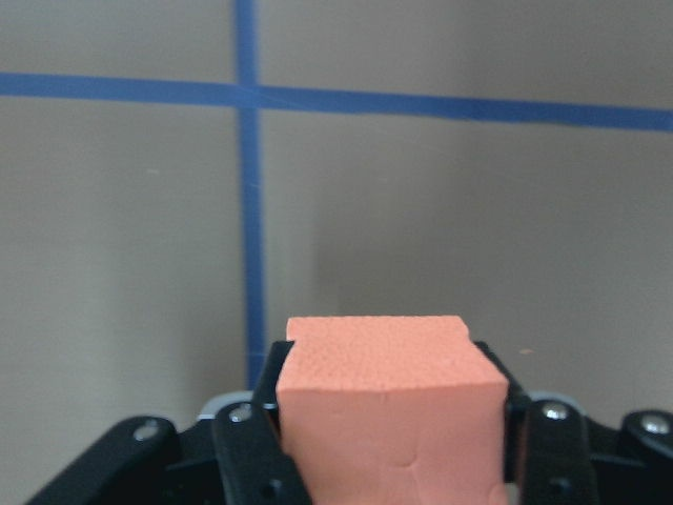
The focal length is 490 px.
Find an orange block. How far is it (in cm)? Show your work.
Position in the image: (391, 402)
Edges: (280, 410), (503, 410)
Size in pixels = 503 − 280 = 223 px
Actual size ≈ 5.2 cm
Depth = focal length × actual size ÷ size in pixels = 490 × 5.2 ÷ 223 = 11.4 cm
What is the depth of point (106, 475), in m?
0.09
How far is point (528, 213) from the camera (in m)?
0.23
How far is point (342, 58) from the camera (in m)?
0.22
